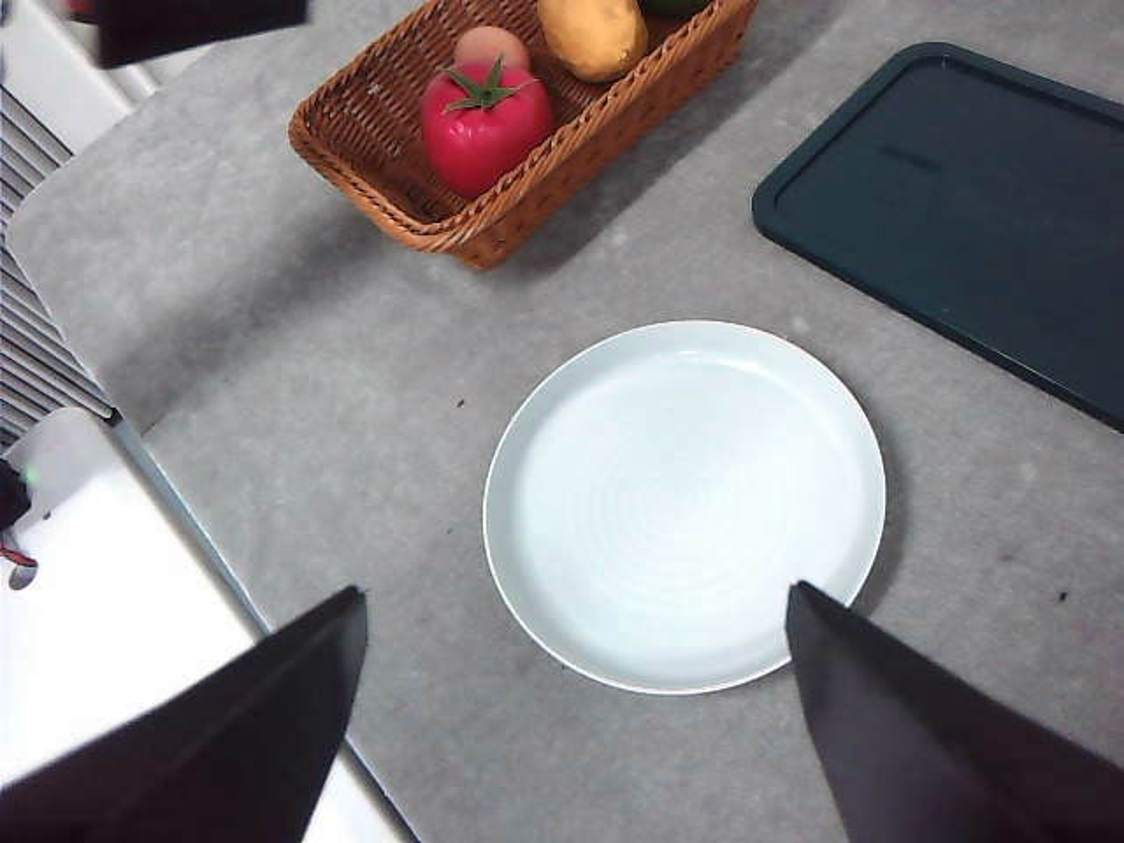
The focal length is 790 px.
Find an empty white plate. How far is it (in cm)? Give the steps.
Location: (685, 501)
Edges: (534, 639), (831, 371)
Span in the image = √((831 - 534)² + (639 - 371)²) = 400 px
Physical span ≈ 18.5 cm
Distance = focal length · physical span / span in the image = 790 · 18.5 / 400 = 36.5 cm
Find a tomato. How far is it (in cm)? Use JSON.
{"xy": [487, 123], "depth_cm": 46.8}
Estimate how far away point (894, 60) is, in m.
0.467
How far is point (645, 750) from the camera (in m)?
0.330
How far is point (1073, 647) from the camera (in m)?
0.305
